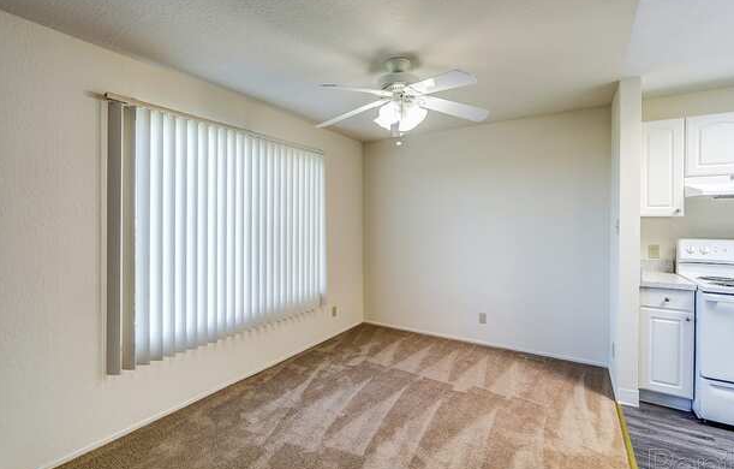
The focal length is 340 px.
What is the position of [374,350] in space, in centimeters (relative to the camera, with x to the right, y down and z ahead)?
(8, 125, 371)

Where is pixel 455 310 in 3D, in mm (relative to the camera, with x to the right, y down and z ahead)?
(1050, 898, 4041)

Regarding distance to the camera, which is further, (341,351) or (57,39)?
(341,351)

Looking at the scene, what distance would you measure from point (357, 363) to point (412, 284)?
1373 mm

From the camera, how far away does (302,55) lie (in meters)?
2.26

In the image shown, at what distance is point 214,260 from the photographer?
272cm

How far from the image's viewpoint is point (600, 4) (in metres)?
1.69

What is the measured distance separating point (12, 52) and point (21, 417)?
1929 mm

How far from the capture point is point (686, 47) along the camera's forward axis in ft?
6.89

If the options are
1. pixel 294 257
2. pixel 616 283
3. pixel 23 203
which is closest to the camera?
pixel 23 203

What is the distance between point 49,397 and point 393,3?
2.81 metres

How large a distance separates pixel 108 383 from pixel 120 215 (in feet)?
3.45

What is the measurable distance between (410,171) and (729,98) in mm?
2855

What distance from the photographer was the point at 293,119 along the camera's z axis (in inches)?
139

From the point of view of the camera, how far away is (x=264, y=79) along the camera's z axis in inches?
104

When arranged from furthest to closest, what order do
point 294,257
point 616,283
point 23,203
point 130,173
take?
point 294,257 > point 616,283 > point 130,173 > point 23,203

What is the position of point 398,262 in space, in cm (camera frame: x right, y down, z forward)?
(41, 37, 447)

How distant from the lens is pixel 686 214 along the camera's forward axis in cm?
289

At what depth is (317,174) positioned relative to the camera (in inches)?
150

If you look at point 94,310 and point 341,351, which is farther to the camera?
point 341,351

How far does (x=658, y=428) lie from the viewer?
2.29 m

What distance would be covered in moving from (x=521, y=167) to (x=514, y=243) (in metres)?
0.81

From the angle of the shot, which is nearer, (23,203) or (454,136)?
(23,203)
